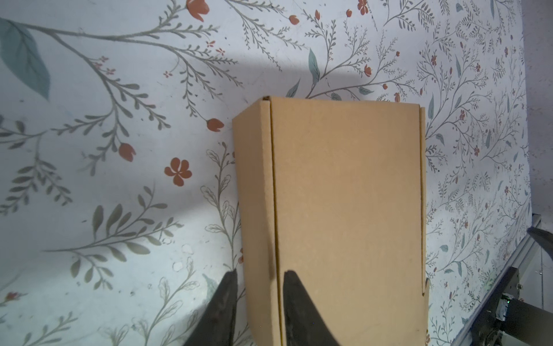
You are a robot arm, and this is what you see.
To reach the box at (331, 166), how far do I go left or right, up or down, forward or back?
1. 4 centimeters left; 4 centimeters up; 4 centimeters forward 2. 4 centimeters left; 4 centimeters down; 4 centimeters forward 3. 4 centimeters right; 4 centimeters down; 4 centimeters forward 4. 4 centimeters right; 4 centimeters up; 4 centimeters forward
4.
